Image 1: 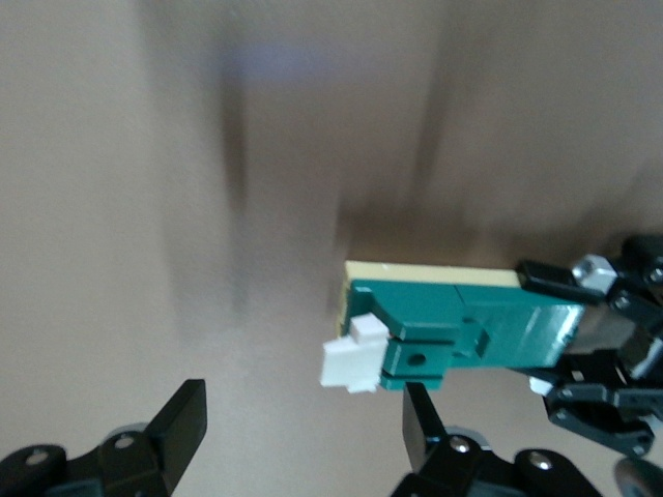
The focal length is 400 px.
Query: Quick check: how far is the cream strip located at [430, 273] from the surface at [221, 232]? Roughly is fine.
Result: 4 inches
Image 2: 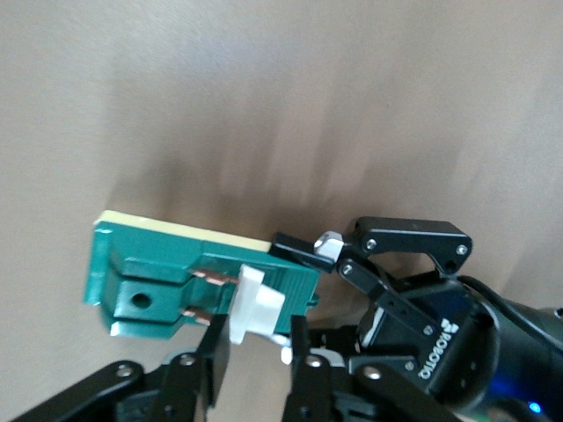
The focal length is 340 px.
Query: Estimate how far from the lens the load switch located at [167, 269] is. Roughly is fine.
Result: 6 inches
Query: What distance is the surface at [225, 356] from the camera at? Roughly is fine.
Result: 6 inches
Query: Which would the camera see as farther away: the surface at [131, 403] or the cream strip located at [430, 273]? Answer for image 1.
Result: The surface at [131, 403]
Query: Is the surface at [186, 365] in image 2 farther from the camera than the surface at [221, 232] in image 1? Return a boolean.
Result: False
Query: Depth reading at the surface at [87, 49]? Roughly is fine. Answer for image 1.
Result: 6 inches
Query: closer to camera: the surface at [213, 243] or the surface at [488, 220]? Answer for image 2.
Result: The surface at [213, 243]
